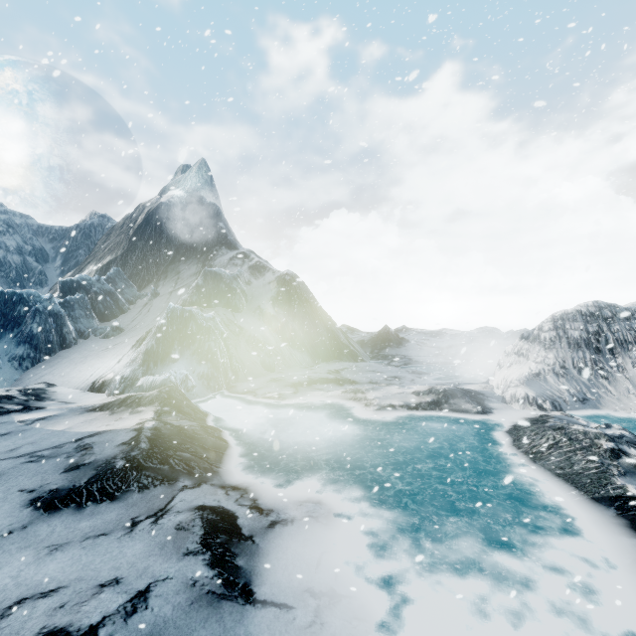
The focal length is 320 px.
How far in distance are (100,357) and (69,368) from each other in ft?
6.70

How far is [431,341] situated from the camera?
167 ft

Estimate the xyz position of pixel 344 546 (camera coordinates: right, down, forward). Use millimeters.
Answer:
(503, 4359, 6078)

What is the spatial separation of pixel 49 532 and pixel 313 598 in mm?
5467

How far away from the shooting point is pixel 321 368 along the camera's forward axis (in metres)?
26.9

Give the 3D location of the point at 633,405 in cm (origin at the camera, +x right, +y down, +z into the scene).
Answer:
(1421, 396, 1432)

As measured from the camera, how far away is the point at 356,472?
370 inches

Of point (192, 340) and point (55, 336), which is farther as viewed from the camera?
point (55, 336)

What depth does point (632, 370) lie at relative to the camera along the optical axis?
15836mm

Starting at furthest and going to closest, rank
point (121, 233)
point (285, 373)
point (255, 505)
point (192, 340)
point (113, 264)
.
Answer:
point (121, 233), point (113, 264), point (285, 373), point (192, 340), point (255, 505)

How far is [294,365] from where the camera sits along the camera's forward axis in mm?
27734

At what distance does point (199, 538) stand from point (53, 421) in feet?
37.8

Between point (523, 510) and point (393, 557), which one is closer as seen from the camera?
point (393, 557)

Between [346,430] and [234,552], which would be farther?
[346,430]

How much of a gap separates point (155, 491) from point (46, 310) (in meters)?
27.3

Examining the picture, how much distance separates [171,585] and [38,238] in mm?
91365

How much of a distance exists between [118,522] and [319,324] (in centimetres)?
2882

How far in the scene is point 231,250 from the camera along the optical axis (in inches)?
1732

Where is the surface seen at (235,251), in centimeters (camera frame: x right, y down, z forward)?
(-1144, -911, 4384)

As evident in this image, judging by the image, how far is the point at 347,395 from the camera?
18.2 metres

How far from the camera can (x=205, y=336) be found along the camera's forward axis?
23.7 meters

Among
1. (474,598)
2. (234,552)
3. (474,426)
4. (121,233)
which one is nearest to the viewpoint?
(474,598)

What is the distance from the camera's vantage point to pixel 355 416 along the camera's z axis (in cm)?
1460
